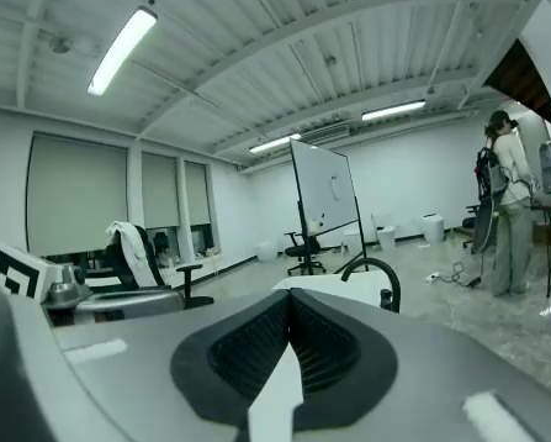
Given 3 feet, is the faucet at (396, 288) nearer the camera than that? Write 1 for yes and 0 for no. 1
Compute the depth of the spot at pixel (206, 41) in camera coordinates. 4.5 feet or so.
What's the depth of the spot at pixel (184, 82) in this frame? Approximately 6.3 feet.
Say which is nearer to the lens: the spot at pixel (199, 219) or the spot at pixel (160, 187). The spot at pixel (160, 187), it seems.
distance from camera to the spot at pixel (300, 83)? Maybe 7.5 feet.
